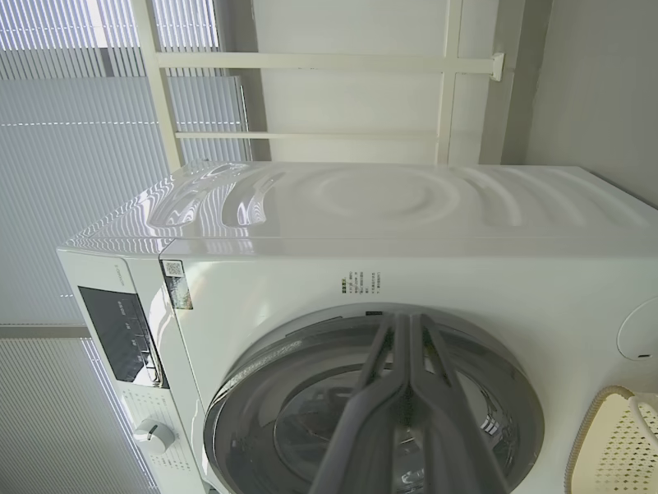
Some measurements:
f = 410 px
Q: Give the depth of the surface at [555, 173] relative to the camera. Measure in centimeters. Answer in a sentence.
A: The camera is separated from the surface at [555, 173] by 65.2 cm.
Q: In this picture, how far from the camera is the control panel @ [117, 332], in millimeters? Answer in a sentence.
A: The estimated depth of the control panel @ [117, 332] from the camera is 528 mm.
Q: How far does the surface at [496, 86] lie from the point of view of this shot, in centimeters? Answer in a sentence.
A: The camera sees the surface at [496, 86] at a depth of 107.5 cm.
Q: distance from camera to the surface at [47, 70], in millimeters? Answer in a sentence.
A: From the lens, the surface at [47, 70] is about 1182 mm away.
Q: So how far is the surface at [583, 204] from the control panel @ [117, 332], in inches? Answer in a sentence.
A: The 3D distance between the surface at [583, 204] and the control panel @ [117, 332] comes to 25.2 in.
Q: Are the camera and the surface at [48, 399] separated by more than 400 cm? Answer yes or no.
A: no
